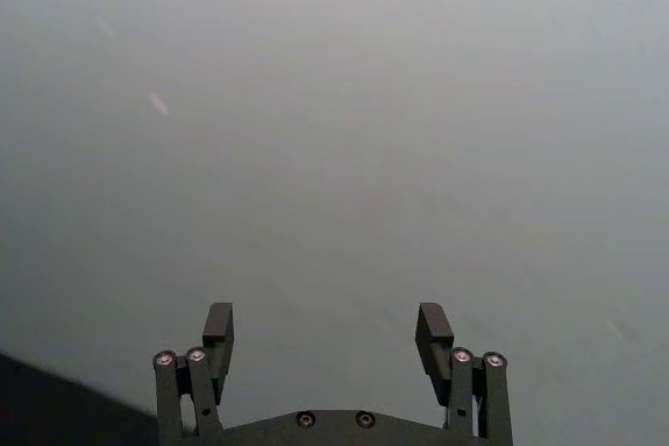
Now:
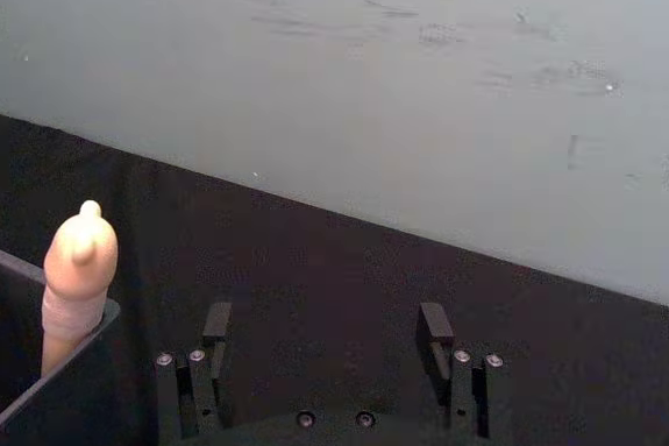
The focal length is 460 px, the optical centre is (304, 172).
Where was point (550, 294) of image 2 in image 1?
out of view
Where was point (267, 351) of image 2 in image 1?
out of view
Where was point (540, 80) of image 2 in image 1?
hidden
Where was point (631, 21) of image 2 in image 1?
[557, 332]
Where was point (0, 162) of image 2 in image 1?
[29, 427]
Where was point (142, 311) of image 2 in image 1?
out of view
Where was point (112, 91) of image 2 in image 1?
[138, 354]
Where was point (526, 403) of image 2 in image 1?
out of view
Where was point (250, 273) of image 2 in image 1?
out of view
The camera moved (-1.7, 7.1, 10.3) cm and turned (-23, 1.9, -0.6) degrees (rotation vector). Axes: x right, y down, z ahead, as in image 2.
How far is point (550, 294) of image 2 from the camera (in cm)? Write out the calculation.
Match in image 1: out of view, so can't triangulate
Depth by eye ≈ 33.8 cm
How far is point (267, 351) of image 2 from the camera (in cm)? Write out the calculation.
Match in image 1: out of view, so can't triangulate
Depth by eye ≈ 28.5 cm
